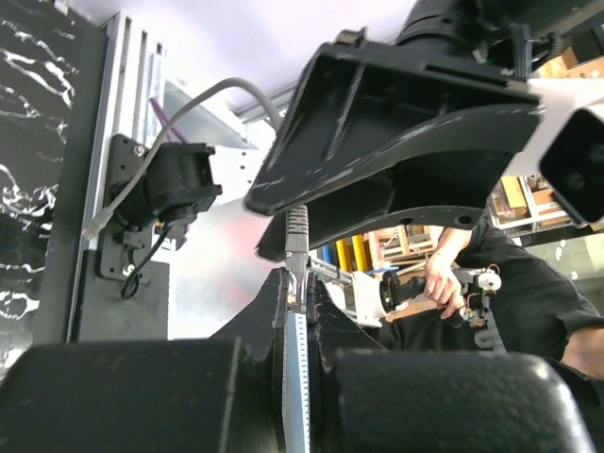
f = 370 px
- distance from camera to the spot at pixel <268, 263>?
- Measured from the camera, the spot at pixel <268, 263> is 75.5 cm away.
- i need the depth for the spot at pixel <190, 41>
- From where the picture was taken, the spot at pixel <190, 41> is about 62.1 cm away.
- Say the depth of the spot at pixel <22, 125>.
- The camera is separated from the spot at pixel <22, 125> by 39.7 cm.
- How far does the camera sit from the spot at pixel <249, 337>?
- Relative to the camera, the spot at pixel <249, 337> sits at a depth of 7.9 cm.
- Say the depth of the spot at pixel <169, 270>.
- The range from the camera to the spot at pixel <169, 270> is 52.4 cm.
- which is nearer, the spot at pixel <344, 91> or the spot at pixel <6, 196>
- Of the spot at pixel <344, 91> and the spot at pixel <6, 196>, the lower depth value goes to the spot at pixel <344, 91>.
